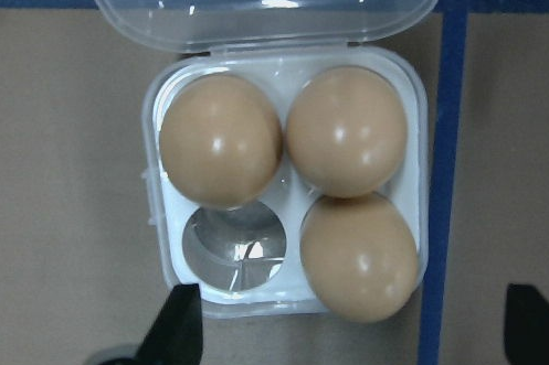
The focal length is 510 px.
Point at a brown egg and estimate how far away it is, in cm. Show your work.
Pixel: (220, 132)
Endpoints: (192, 198), (250, 83)
Apparent size = √((250 − 192)² + (198 − 83)²) = 129 px
Actual size ≈ 4.3 cm
Depth = focal length × actual size ÷ apparent size = 510 × 4.3 ÷ 129 = 17.0 cm
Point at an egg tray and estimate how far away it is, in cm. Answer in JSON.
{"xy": [281, 72], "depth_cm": 17.9}
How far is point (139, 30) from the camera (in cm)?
20.7
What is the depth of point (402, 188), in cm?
19.1
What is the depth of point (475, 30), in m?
0.208
